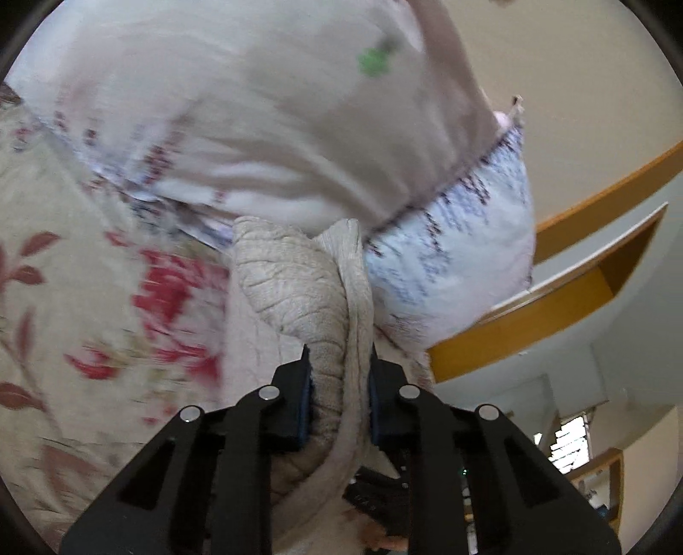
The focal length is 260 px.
Operator: Could you figure out which of the spot at column 159, row 394 and the spot at column 261, row 194 is farther away?
Robot: The spot at column 261, row 194.
Operator: Could you figure out which of the spot at column 313, row 494 and the spot at column 477, row 384 is farther away?
Robot: The spot at column 477, row 384.
Operator: Could you figure out which of the spot at column 424, row 70 and the spot at column 463, row 325 is farther away?
Robot: The spot at column 463, row 325.
Operator: Tell me the distance from the camera to the spot at column 119, row 250.
Robot: 14.7 cm.
Operator: How far is it from the spot at column 424, row 70 over to the spot at column 463, row 325?
Robot: 50.7 cm.
